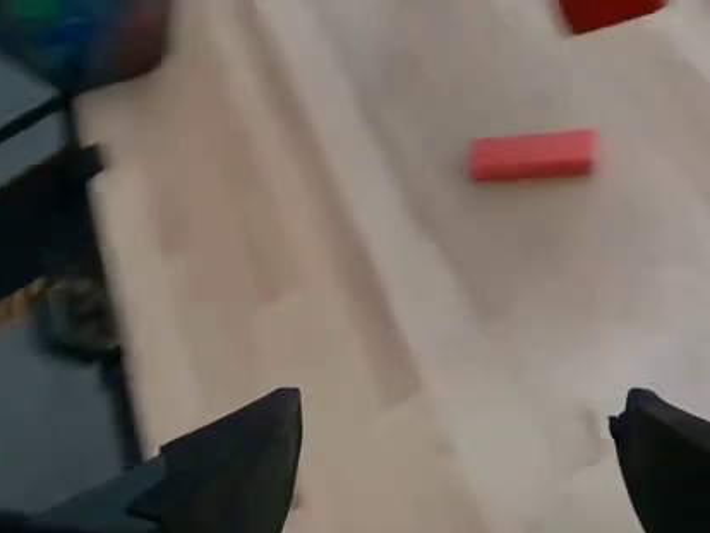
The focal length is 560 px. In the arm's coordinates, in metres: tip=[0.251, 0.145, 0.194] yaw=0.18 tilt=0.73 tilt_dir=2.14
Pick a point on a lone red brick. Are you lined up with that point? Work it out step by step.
Lone red brick: at (532, 155)
Spot straight below the gripper: (558, 458)
Error right in the picture ≈ -0.002 m
Error up in the picture ≈ 0.180 m
Picture right, in the arm's axes = (cos(yaw), sin(yaw)) = (cos(0.18), sin(0.18)) = (0.984, 0.179)
Picture up, in the arm's axes = (-sin(yaw), cos(yaw)) = (-0.179, 0.984)
Move = error right × picture right + error up × picture up = -0.002 × (0.984, 0.179) + 0.180 × (-0.179, 0.984) = (-0.034, 0.177) m
Target = tip + move = (0.251, 0.145) + (-0.034, 0.177) = (0.217, 0.322) m
Length of the move = √((-0.034)² + 0.177²) = 0.180 m
Lined up (within 0.02 m)? 0.180 ≥ 0.02, so no
